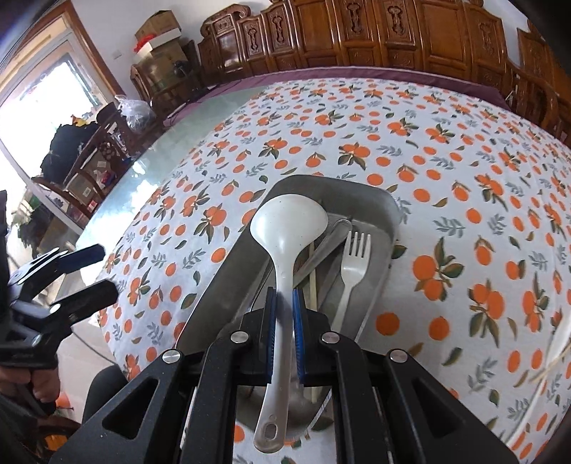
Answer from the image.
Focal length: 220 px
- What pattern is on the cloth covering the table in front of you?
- It has a print of orange flowers and dots with green and grey-blue leaves on white.
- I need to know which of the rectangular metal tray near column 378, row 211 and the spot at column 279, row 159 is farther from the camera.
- The spot at column 279, row 159 is further.
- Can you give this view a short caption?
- White spoon held above a utensil tray
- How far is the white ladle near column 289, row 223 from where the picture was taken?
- Maybe 14.6 cm.
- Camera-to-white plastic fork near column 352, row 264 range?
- 19.2 cm, roughly.
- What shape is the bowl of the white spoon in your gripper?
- Rounded oval
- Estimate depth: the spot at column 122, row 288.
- About 29.0 cm from the camera.
